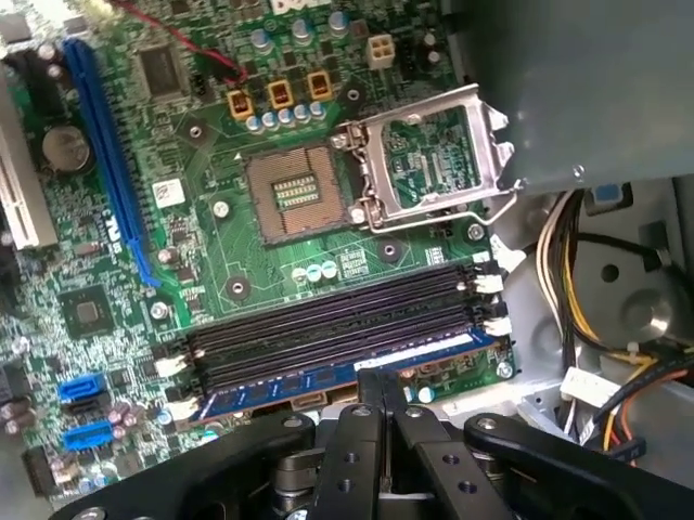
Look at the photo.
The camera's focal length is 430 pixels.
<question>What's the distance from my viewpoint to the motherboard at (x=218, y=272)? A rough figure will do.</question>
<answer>Close to 8 in.</answer>
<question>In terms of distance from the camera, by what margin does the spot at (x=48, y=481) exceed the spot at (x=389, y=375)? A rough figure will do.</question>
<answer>It's 2 in deeper.</answer>
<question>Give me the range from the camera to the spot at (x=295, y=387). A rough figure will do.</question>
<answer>It's roughly 7 in from the lens.</answer>
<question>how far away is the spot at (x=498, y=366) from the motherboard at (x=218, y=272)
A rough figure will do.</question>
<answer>Around 6 in, point to point.</answer>
